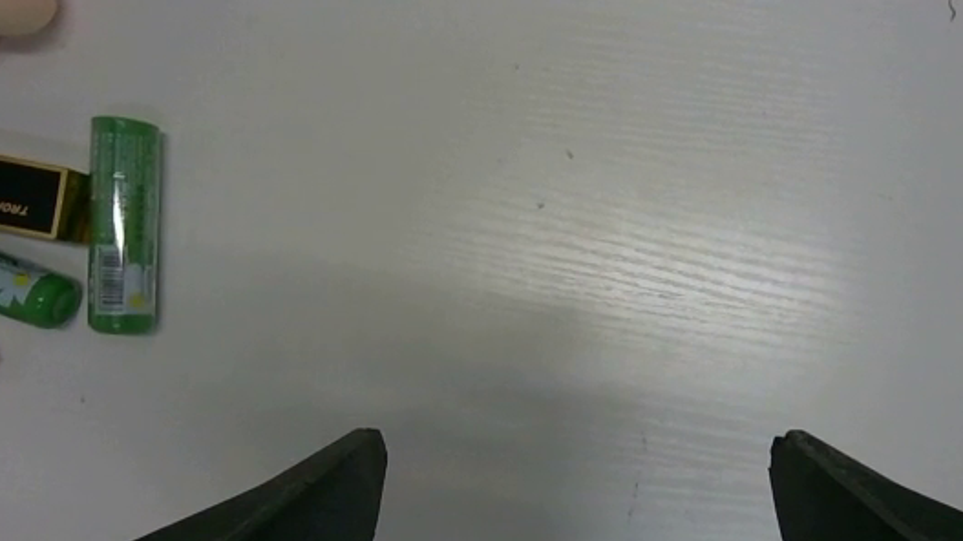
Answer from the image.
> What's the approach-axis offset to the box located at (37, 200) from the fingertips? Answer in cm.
around 9 cm
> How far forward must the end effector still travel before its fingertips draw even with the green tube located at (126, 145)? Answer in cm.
around 11 cm
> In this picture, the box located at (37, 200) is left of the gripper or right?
left
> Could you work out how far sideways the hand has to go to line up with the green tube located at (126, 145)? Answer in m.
left: 0.14 m
